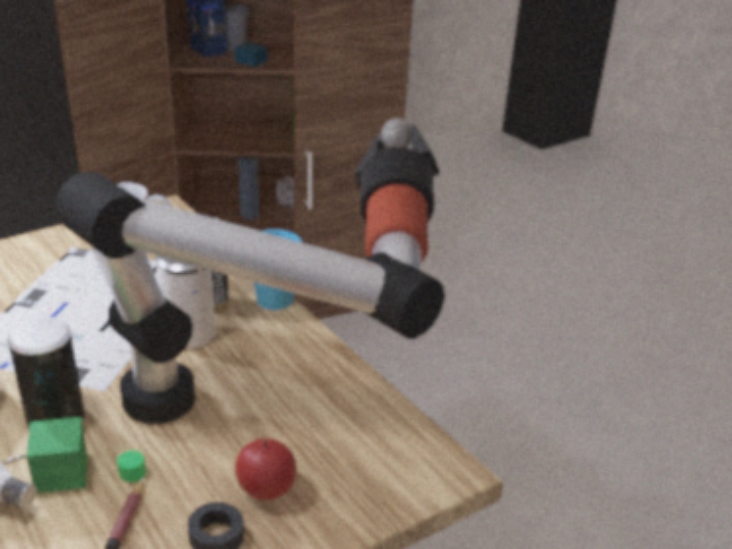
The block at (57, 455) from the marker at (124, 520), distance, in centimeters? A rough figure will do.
10 cm
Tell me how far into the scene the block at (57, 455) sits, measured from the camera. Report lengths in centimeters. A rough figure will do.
86 cm
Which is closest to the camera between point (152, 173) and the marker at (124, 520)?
the marker at (124, 520)
